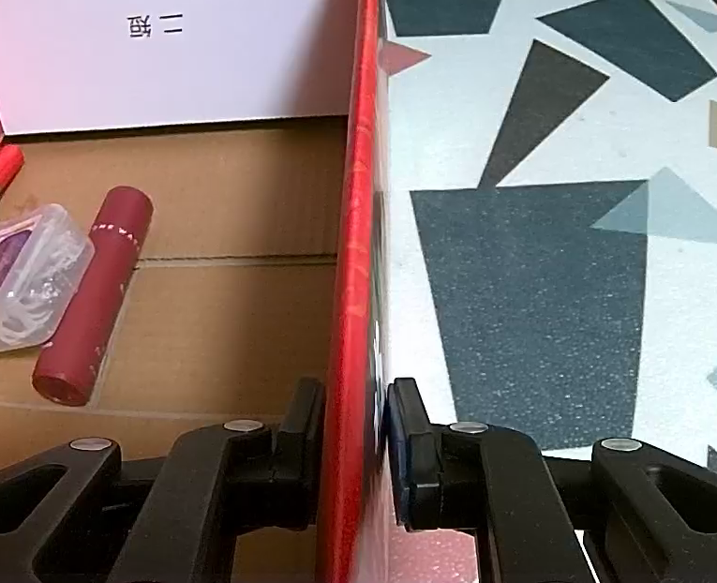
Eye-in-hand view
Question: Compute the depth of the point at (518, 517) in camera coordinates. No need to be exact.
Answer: 7cm

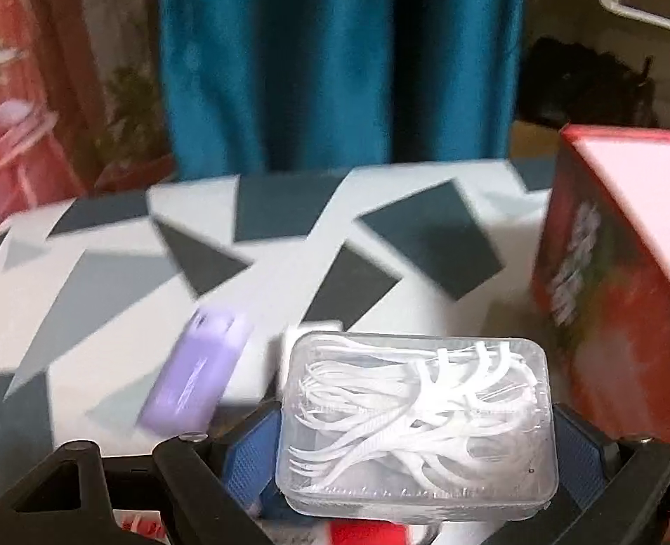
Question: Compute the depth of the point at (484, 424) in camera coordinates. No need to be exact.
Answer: 13cm

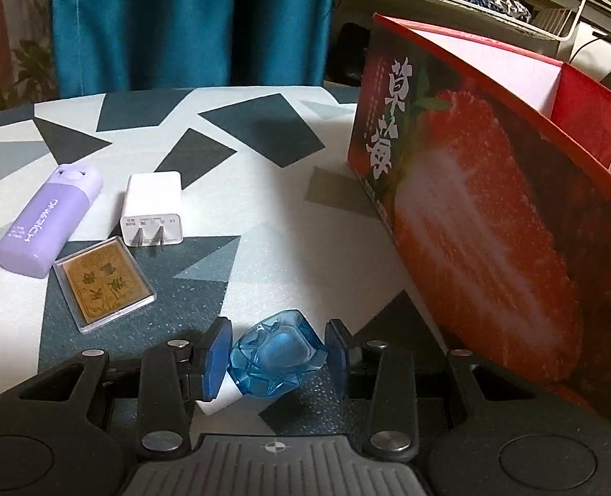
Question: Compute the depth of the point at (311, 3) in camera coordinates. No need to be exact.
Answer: 45cm

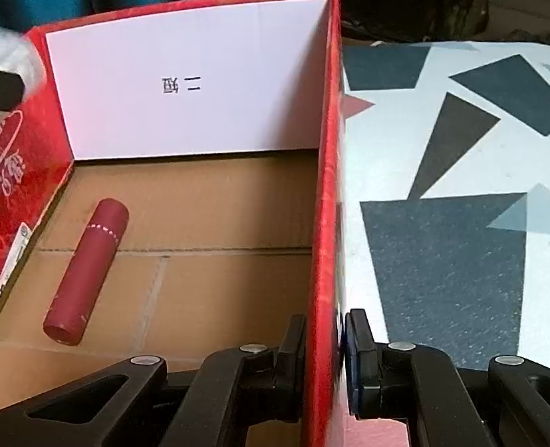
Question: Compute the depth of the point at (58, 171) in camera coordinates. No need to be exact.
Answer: 37cm

